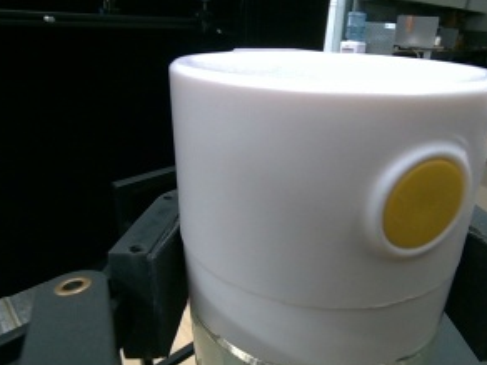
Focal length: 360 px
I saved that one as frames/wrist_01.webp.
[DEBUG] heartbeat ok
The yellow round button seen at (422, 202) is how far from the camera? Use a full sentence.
The distance between the lens and the yellow round button seen at (422, 202) is 52 mm.
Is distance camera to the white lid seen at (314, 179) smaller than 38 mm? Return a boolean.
False
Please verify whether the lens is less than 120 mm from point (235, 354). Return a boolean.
True
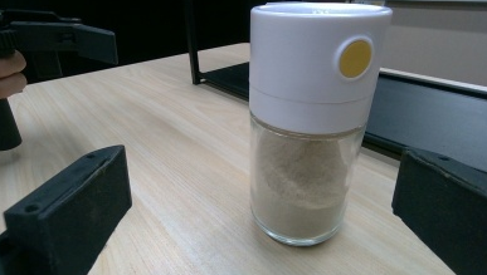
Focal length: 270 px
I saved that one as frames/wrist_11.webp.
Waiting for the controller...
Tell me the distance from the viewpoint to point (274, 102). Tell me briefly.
The distance from the camera to point (274, 102) is 125 mm.
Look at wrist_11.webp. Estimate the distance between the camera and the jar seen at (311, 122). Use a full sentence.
The image puts the jar seen at (311, 122) at a depth of 124 mm.
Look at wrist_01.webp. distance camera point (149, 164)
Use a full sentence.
Seen from the camera, point (149, 164) lies at a depth of 1441 mm.
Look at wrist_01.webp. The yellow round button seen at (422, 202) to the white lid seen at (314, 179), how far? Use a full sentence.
The distance from the yellow round button seen at (422, 202) to the white lid seen at (314, 179) is 17 mm.
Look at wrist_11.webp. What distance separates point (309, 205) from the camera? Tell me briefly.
The camera is separated from point (309, 205) by 153 mm.
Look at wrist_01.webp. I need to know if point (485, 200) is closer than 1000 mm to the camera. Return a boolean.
False
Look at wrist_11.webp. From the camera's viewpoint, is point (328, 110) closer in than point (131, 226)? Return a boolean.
True
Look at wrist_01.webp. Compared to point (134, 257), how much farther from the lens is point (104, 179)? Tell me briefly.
The range offset of point (104, 179) beyond point (134, 257) is 1268 mm.
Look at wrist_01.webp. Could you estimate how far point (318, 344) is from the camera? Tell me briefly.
The camera depth at point (318, 344) is 62 mm.
